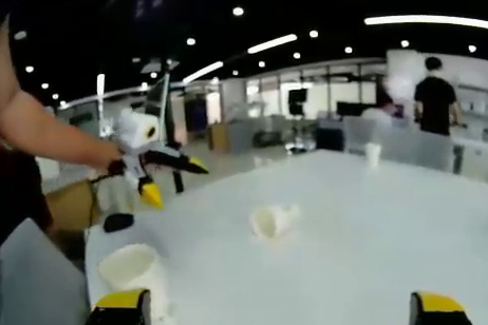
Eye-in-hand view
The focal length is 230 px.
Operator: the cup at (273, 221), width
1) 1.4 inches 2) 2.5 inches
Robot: 2
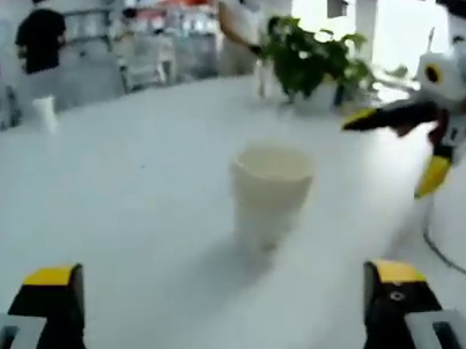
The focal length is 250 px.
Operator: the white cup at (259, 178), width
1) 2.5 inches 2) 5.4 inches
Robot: 1
